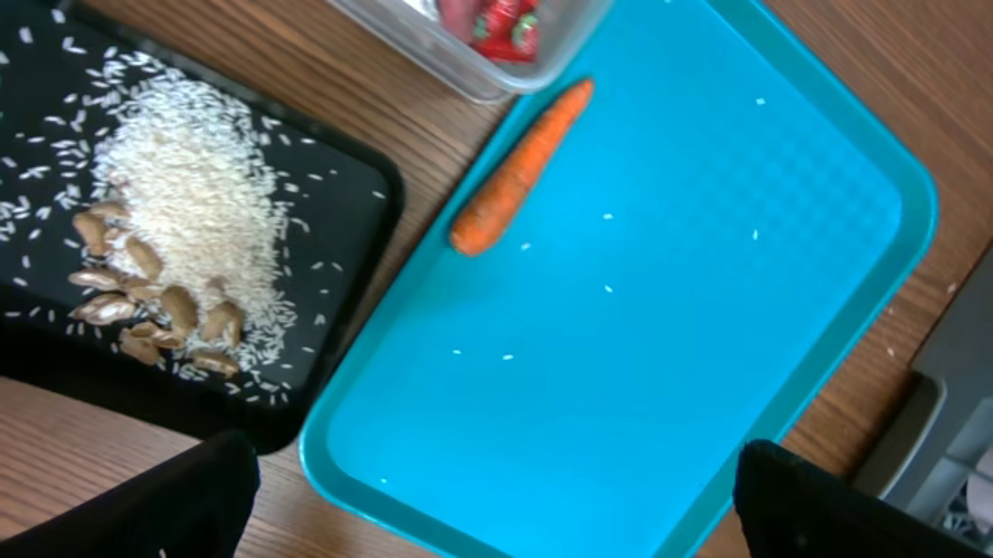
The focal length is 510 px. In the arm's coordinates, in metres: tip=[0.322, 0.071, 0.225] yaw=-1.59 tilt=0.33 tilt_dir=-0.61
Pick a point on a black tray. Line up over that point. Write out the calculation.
Black tray: pixel (349, 208)
Going straight down, the gripper lands at: (428, 267)
Error right in the picture ≈ -0.046 m
Error up in the picture ≈ 0.036 m
Picture right, in the arm's axes = (cos(yaw), sin(yaw)) = (cos(-1.59), sin(-1.59)) = (-0.019, -1.000)
Picture up, in the arm's axes = (-sin(yaw), cos(yaw)) = (1.000, -0.019)
Move = error right · picture right + error up · picture up = -0.046 · (-0.019, -1.000) + 0.036 · (1.000, -0.019) = (0.037, 0.045) m
New position = tip + move = (0.322, 0.071) + (0.037, 0.045) = (0.359, 0.116) m
Length of the move = √(0.037² + 0.045²) = 0.058 m
Already lined up (within 0.02 m)? 0.058 ≥ 0.02, so no
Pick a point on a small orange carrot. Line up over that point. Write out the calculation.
Small orange carrot: pixel (484, 219)
Going straight down, the gripper lands at: (428, 267)
Error right in the picture ≈ 0.031 m
Error up in the picture ≈ 0.032 m
Picture right, in the arm's axes = (cos(yaw), sin(yaw)) = (cos(-1.59), sin(-1.59)) = (-0.019, -1.000)
Picture up, in the arm's axes = (-sin(yaw), cos(yaw)) = (1.000, -0.019)
Move = error right · picture right + error up · picture up = 0.031 · (-0.019, -1.000) + 0.032 · (1.000, -0.019) = (0.031, -0.032) m
New position = tip + move = (0.322, 0.071) + (0.031, -0.032) = (0.353, 0.039) m
Length of the move = √(0.031² + (-0.032)²) = 0.045 m
Already lined up (within 0.02 m)? 0.045 ≥ 0.02, so no
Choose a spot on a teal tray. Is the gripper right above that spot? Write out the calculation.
Teal tray: pixel (570, 365)
Going straight down, the gripper lands at: (428, 267)
Error right in the picture ≈ 0.096 m
Error up in the picture ≈ -0.069 m
Picture right, in the arm's axes = (cos(yaw), sin(yaw)) = (cos(-1.59), sin(-1.59)) = (-0.019, -1.000)
Picture up, in the arm's axes = (-sin(yaw), cos(yaw)) = (1.000, -0.019)
Move = error right · picture right + error up · picture up = 0.096 · (-0.019, -1.000) + (-0.069) · (1.000, -0.019) = (-0.071, -0.095) m
New position = tip + move = (0.322, 0.071) + (-0.071, -0.095) = (0.251, -0.024) m
Length of the move = √((-0.071)² + (-0.095)²) = 0.119 m
Lined up (within 0.02 m)? 0.119 ≥ 0.02, so no
